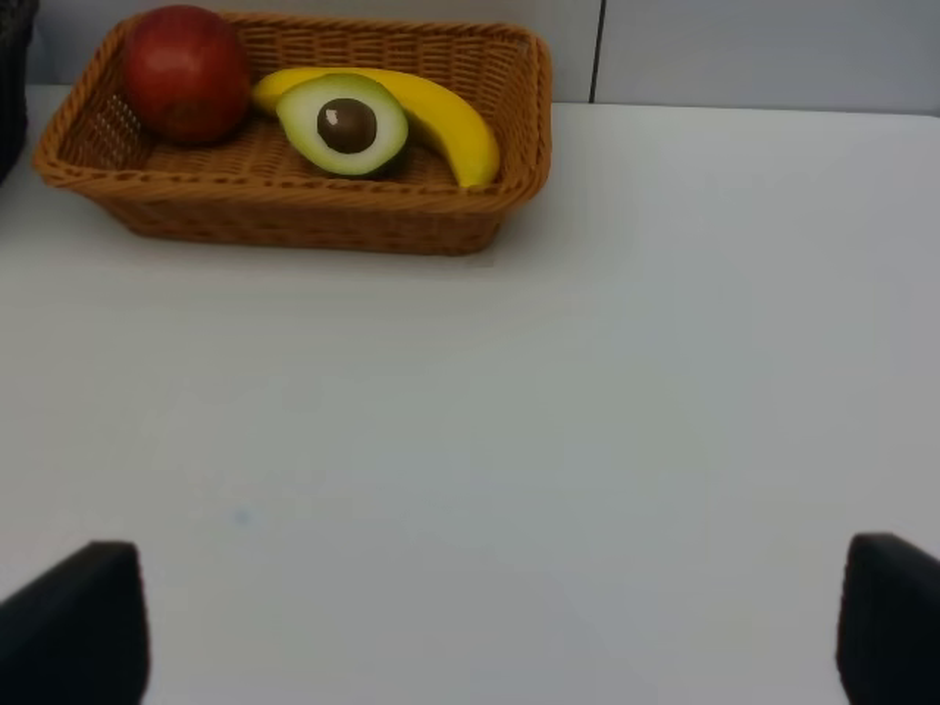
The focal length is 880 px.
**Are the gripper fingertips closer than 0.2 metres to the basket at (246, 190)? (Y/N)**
N

